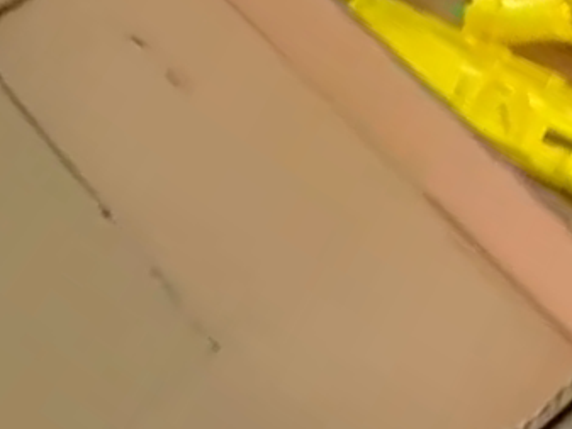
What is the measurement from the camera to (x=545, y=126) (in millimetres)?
473

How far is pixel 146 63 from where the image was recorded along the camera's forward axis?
52.1 centimetres

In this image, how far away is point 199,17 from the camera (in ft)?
1.73

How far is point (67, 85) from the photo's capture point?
52.1 cm

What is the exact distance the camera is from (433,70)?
1.642ft

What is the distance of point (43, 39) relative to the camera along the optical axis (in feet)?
1.75
